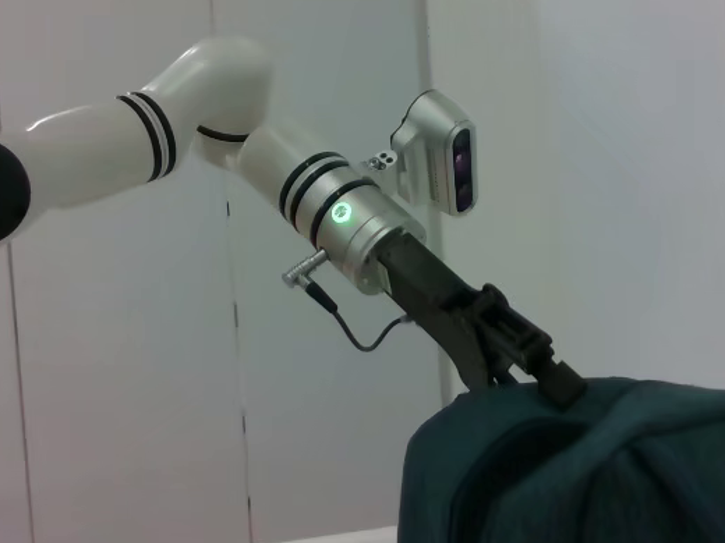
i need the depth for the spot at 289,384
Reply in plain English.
Along the camera's viewing axis, the spot at 289,384 is 4.9 feet out.
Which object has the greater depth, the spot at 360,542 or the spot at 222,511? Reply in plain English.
Of the spot at 360,542 and the spot at 222,511, the more distant from the viewpoint is the spot at 222,511.
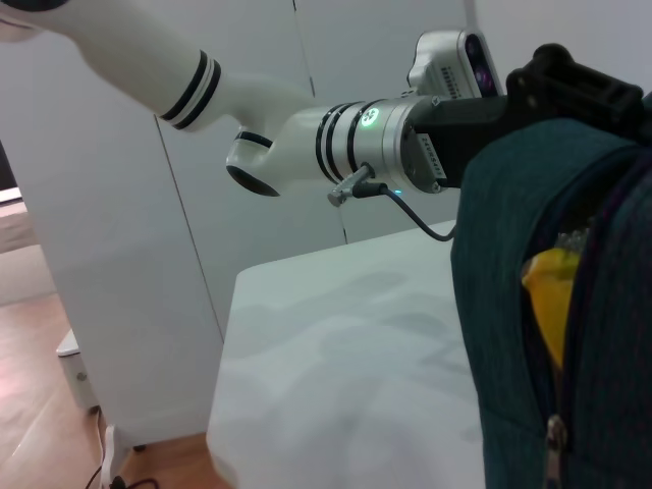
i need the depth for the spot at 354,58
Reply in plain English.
Along the camera's viewing axis, the spot at 354,58 is 4.4 feet out.
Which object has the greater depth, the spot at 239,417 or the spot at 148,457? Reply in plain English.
Of the spot at 239,417 and the spot at 148,457, the more distant from the viewpoint is the spot at 148,457.
